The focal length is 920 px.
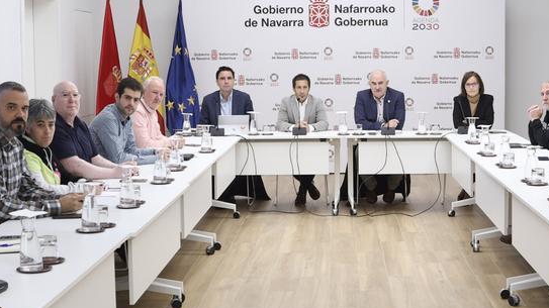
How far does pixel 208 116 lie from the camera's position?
907cm

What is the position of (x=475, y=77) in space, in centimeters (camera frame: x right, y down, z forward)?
(187, -72, 847)

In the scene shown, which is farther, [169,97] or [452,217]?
[169,97]

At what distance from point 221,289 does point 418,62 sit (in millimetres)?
5385

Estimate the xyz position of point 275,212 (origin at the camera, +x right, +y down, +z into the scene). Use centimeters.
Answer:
(1, 53, 842)

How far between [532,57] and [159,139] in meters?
5.31

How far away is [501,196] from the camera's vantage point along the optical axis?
5.98m

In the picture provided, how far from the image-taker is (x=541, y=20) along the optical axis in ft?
35.6

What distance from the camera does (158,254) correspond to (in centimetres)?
491

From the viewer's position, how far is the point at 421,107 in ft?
34.6

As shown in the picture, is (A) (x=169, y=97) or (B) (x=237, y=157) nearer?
(B) (x=237, y=157)

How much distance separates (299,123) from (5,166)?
429cm

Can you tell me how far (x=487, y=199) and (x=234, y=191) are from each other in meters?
3.14

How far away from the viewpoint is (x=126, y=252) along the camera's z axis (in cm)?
440

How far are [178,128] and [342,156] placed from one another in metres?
2.76

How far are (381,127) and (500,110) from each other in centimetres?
247

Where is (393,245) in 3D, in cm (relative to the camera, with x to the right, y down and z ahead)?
(90, 70, 691)

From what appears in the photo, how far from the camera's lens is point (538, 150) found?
692cm

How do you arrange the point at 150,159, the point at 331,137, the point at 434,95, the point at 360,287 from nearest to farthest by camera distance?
the point at 360,287
the point at 150,159
the point at 331,137
the point at 434,95

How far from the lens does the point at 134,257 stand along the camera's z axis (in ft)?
14.4

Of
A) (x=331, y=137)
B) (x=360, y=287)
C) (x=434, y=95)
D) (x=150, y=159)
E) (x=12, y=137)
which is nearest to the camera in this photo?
(x=12, y=137)

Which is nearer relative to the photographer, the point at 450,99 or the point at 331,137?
the point at 331,137

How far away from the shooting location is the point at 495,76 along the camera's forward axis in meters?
10.4
